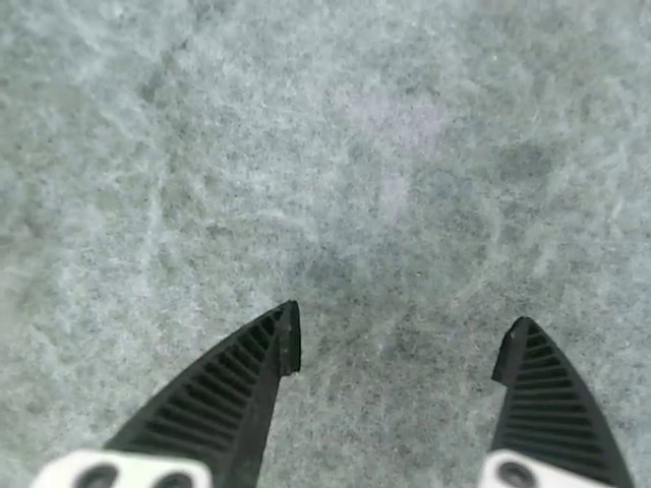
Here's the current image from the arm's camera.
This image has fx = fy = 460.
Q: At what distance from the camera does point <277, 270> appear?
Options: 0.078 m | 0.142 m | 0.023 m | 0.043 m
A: 0.142 m
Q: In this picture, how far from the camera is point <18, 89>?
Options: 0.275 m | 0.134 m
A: 0.134 m
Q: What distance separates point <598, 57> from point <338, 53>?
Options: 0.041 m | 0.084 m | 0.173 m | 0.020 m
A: 0.084 m
